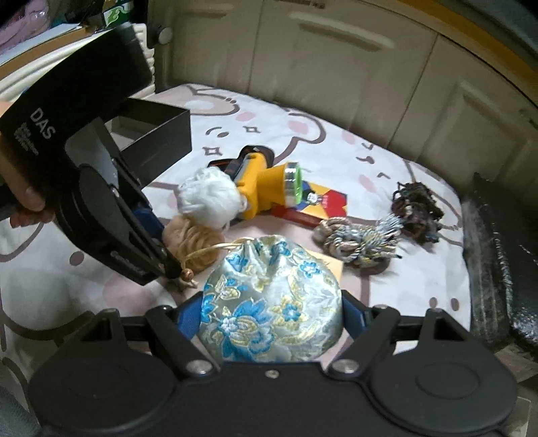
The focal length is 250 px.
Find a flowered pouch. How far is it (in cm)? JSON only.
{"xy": [271, 304], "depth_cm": 11.4}
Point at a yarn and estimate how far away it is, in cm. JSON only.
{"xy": [210, 198], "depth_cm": 20.9}
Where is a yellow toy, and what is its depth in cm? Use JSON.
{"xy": [264, 187], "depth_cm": 26.3}
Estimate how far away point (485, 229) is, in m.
0.296
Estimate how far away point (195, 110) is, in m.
0.447
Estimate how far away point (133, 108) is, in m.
0.344
